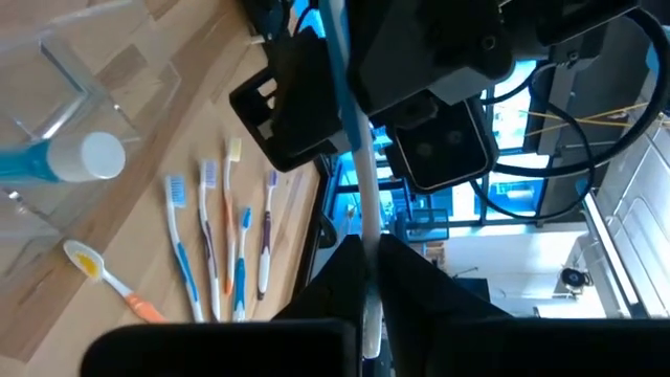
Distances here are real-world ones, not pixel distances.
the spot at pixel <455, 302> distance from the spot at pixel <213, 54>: 41 centimeters
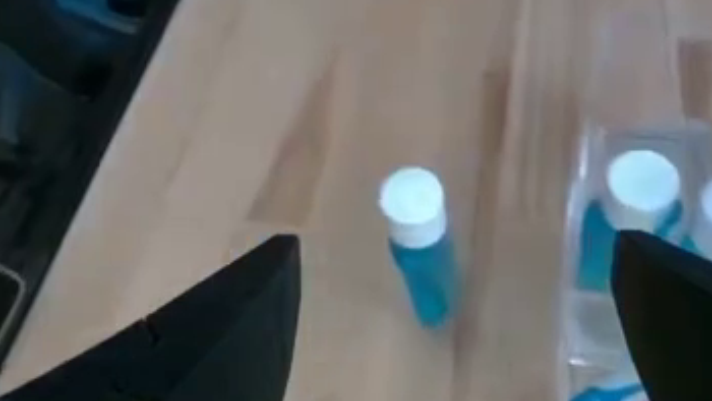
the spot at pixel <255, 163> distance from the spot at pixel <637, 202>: 21 centimeters
